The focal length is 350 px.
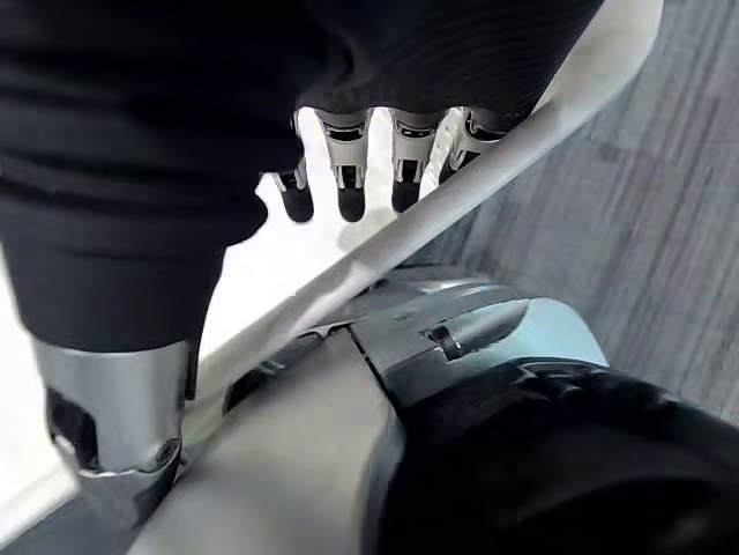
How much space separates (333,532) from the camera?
0.082 metres

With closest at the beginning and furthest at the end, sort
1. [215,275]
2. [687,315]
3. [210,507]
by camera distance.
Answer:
[215,275] < [210,507] < [687,315]

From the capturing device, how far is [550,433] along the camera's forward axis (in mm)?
92

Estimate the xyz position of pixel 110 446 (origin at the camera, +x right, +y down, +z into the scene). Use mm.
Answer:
(-52, 32, 72)

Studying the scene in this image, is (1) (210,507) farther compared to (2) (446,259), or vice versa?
(2) (446,259)

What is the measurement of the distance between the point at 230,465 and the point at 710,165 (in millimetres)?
722

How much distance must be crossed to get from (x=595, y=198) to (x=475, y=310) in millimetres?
498

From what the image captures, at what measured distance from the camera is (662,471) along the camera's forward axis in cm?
7.3

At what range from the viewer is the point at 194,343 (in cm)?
6.9

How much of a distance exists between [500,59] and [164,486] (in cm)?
12.2

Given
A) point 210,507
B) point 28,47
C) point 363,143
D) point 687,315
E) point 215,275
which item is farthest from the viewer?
point 687,315

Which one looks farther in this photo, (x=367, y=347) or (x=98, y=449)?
(x=367, y=347)

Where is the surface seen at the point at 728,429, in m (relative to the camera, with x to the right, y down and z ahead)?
(0.094, 0.035, 0.087)

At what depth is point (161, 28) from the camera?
0.117ft

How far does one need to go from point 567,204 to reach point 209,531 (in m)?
0.604

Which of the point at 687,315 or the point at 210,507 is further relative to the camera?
the point at 687,315

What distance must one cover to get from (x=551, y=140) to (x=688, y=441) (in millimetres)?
90

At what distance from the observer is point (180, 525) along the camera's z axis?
0.306 feet

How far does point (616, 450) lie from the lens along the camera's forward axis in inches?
3.21

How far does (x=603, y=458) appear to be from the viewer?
0.081m

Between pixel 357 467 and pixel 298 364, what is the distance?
45mm

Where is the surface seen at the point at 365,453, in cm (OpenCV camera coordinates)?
(0.1, 4.4, 9.4)

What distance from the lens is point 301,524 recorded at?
84 millimetres
